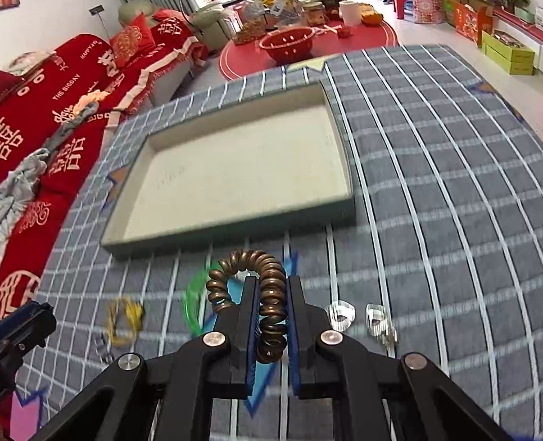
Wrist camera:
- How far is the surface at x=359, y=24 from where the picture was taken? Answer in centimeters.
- Close to 82.9 centimeters.
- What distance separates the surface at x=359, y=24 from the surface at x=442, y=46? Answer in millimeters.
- Looks like 619 millimeters.
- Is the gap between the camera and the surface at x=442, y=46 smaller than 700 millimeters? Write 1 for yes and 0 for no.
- 1
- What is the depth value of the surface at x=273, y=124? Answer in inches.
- Roughly 14.3 inches.
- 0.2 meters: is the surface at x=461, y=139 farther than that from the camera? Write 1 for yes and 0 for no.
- 1
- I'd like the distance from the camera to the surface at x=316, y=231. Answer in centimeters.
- Approximately 24.8 centimeters.
